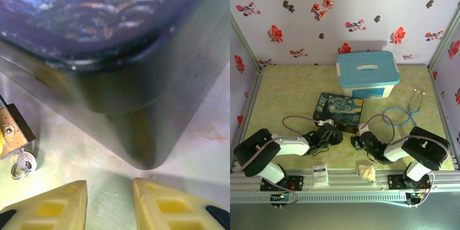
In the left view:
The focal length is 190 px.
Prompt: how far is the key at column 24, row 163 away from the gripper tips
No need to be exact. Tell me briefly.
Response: From the end effector fingertips to the key at column 24, row 163 it is 6 cm.

